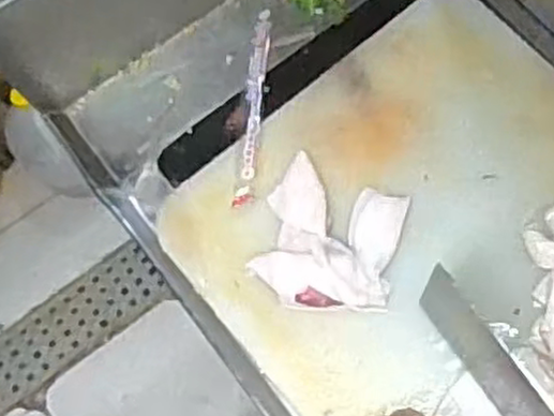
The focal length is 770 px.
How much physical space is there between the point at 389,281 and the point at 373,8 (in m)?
0.276

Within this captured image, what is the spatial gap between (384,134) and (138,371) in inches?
35.62

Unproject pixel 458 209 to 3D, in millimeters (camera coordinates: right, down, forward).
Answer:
(148, 1, 610)

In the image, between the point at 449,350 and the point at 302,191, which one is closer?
the point at 449,350

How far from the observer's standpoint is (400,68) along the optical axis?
2.128 ft

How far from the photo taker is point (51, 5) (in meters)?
0.670

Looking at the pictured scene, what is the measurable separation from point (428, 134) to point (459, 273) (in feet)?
0.391

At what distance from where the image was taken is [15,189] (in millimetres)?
1529

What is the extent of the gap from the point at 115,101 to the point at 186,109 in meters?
0.063

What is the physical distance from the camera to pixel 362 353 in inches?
22.81

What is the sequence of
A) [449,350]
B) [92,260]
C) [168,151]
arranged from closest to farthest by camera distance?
[449,350] → [168,151] → [92,260]

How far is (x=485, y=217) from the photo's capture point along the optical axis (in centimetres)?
60.5

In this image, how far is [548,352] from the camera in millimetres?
559

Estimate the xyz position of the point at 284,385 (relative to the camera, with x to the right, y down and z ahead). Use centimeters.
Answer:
(1.0, 13.1, 59.3)

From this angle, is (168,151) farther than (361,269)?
Yes

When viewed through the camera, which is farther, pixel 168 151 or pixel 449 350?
pixel 168 151

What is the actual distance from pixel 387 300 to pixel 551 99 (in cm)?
21.9

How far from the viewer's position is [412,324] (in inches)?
22.89

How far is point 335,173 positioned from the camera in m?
0.631

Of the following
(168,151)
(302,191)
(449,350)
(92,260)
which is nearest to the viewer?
(449,350)

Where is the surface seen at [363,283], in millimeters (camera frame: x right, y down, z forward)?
(69, 57, 595)

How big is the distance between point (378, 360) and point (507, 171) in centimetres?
18.5

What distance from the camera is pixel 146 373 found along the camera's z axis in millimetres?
1407
